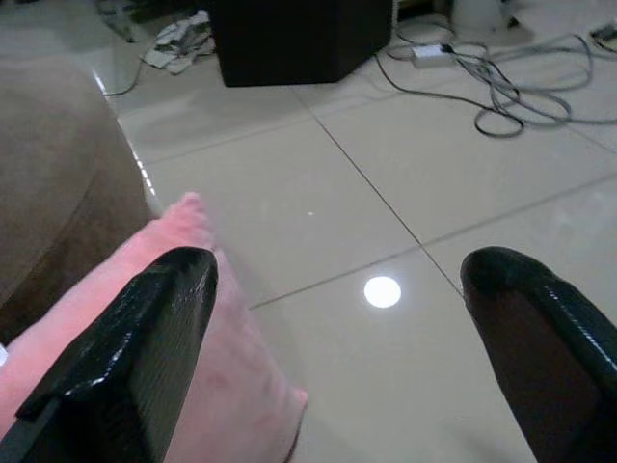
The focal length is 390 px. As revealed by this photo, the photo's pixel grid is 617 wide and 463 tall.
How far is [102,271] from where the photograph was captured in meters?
0.32

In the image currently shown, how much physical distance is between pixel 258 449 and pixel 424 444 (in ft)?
0.78

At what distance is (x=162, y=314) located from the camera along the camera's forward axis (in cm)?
6.9

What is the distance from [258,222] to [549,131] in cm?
77.9

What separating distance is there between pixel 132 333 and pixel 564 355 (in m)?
0.07

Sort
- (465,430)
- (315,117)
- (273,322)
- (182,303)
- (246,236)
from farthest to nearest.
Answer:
1. (315,117)
2. (246,236)
3. (273,322)
4. (465,430)
5. (182,303)

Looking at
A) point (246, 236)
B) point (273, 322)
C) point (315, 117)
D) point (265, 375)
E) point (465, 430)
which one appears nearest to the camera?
point (265, 375)

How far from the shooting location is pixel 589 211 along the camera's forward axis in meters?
0.82

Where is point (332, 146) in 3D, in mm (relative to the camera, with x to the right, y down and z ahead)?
(55, -224, 1038)

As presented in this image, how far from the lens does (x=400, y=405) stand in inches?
22.25

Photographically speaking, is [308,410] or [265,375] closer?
[265,375]

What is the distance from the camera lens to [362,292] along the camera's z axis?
716 mm

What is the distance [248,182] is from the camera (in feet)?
3.11

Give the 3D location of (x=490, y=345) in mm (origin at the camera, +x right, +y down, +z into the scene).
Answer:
(41, 26, 91)

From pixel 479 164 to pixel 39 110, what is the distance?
0.87 metres

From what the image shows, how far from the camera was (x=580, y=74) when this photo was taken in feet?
3.95

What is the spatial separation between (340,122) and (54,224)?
0.87 metres

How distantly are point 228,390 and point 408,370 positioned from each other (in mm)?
336

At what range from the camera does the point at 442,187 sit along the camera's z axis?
0.90 m

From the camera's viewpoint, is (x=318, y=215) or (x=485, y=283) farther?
(x=318, y=215)

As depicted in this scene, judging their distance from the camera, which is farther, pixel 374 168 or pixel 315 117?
pixel 315 117

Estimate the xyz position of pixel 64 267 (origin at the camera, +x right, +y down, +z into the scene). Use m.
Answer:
(-0.238, 0.035, 0.379)

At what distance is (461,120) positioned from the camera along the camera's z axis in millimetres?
1084
